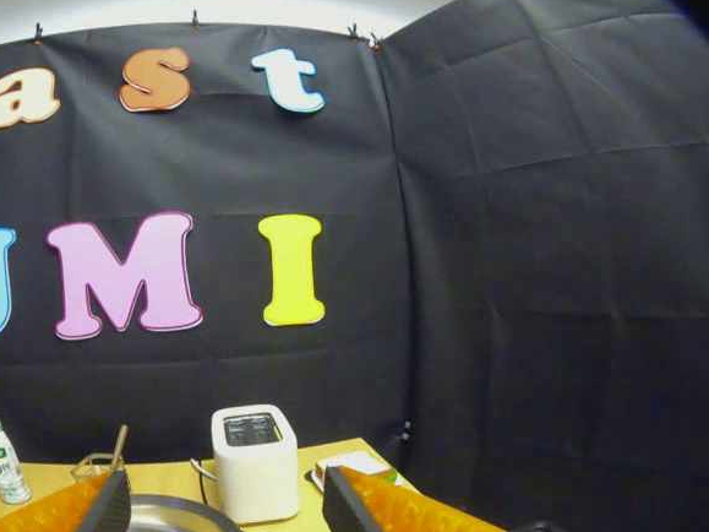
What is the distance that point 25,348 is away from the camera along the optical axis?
0.675 metres

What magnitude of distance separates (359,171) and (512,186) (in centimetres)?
45.6

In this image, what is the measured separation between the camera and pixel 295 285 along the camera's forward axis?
1012 millimetres

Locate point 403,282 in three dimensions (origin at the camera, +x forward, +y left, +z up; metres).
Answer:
(1.166, -0.147, -0.052)

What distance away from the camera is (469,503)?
906 mm

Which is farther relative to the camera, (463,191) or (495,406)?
(463,191)

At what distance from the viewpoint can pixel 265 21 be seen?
45.26 inches

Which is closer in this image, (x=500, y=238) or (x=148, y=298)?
(x=148, y=298)

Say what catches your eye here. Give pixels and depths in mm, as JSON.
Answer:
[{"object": "white toaster", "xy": [255, 461], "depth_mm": 478}]

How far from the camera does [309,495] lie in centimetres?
57.7

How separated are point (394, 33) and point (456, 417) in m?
1.450

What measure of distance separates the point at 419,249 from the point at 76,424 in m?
1.091

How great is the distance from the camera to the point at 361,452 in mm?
666

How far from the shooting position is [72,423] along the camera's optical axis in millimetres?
711

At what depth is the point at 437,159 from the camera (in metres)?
1.127

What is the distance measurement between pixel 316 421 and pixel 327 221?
61.9 centimetres

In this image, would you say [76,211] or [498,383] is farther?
[498,383]

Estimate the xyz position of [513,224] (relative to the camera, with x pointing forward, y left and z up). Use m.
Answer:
(0.948, -0.415, 0.122)
